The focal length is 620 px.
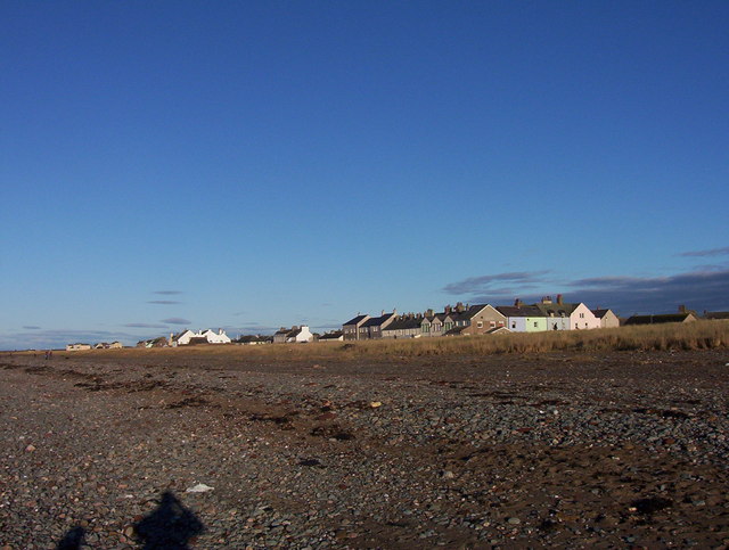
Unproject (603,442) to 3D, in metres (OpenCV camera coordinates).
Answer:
(3.72, 2.61, 9.66)

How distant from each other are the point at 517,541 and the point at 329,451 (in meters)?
5.26

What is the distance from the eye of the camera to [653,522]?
249 inches

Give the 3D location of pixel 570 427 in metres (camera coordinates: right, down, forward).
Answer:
(3.62, 2.68, 10.91)

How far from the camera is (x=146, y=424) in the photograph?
49.6 ft

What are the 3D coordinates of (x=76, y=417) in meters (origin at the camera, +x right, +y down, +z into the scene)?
(-7.87, 3.90, 16.98)

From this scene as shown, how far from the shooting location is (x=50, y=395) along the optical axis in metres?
24.1

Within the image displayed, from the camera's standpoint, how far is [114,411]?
17.9 metres

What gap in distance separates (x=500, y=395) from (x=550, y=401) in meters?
1.98

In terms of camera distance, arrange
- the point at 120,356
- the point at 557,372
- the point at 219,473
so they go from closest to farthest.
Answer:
the point at 219,473 < the point at 557,372 < the point at 120,356

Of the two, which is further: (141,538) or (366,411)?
(366,411)

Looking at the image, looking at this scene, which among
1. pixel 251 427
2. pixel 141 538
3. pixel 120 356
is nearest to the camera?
pixel 141 538

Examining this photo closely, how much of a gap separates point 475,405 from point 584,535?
7930 millimetres

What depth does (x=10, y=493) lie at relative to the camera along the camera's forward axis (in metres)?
9.09

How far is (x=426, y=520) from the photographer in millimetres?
7012

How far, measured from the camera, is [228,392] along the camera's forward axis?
2105 cm

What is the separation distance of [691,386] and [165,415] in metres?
13.8

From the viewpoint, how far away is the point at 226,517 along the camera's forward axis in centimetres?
771

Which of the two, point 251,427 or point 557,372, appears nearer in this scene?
point 251,427

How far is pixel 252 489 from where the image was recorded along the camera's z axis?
8.92 meters

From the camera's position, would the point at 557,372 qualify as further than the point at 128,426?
Yes

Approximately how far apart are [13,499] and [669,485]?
8.74 m

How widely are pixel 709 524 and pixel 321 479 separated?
505 centimetres
